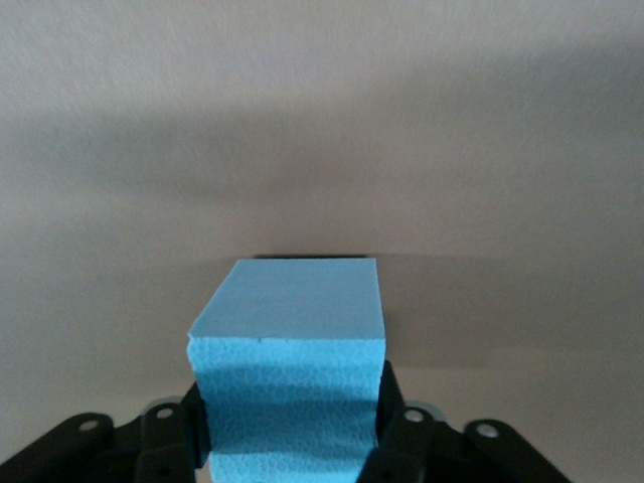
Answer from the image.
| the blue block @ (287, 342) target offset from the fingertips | Left 0.0 centimetres, then up 4.0 centimetres, then back 5.1 centimetres. |
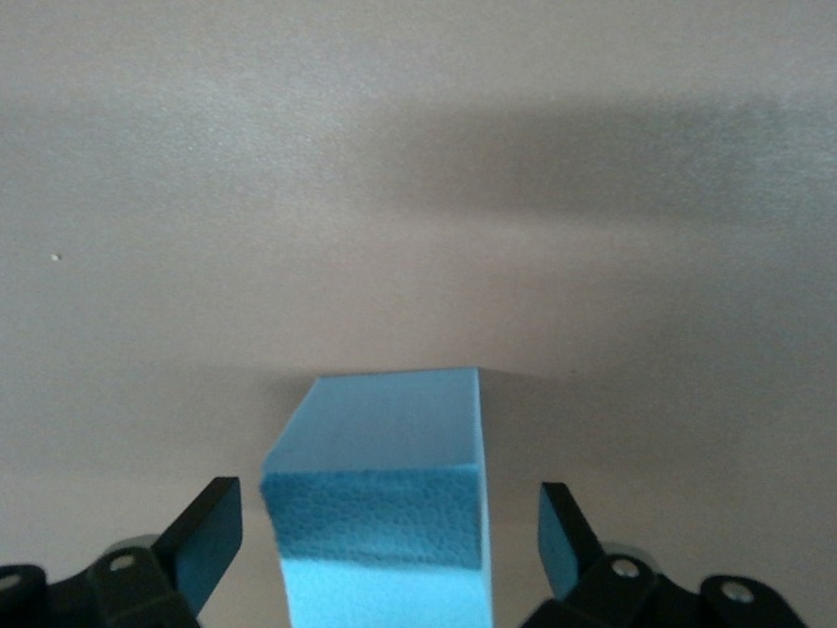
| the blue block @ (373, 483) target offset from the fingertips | Left 0.2 centimetres, then up 2.6 centimetres, then back 3.9 centimetres. |
